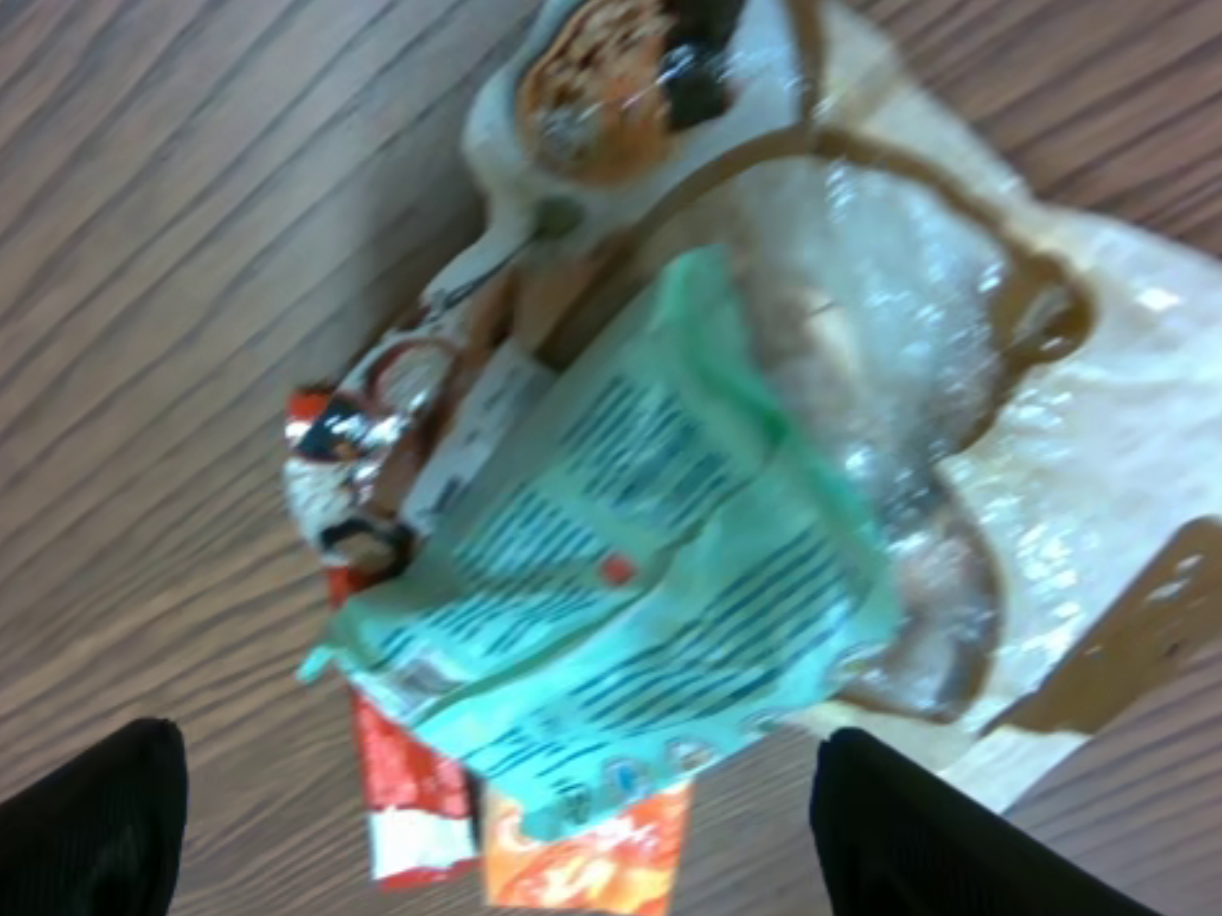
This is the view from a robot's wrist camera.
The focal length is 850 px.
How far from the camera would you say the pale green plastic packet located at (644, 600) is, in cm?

15.0 centimetres.

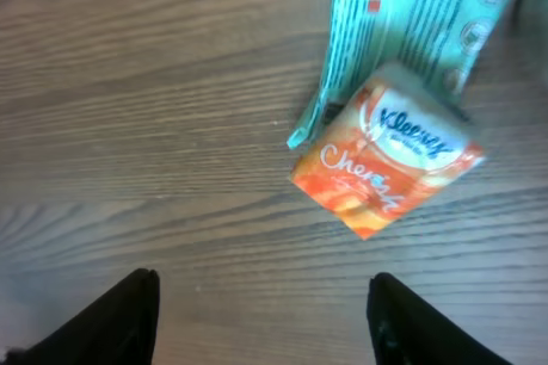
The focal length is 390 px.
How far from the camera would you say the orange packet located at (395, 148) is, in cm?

15.4 centimetres.

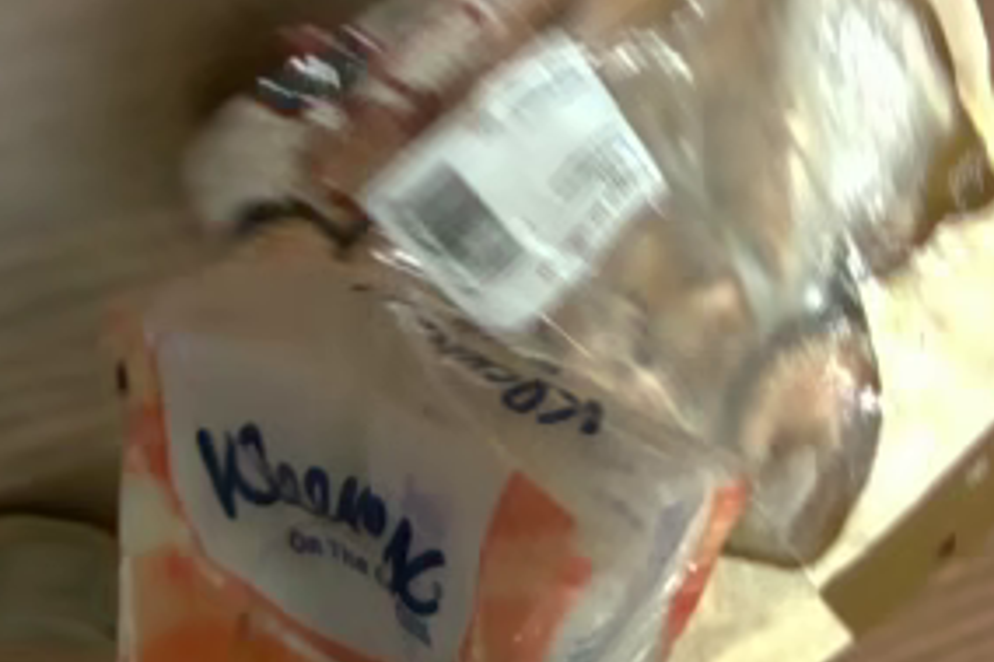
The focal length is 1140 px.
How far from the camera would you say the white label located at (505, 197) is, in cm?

20.7 centimetres.

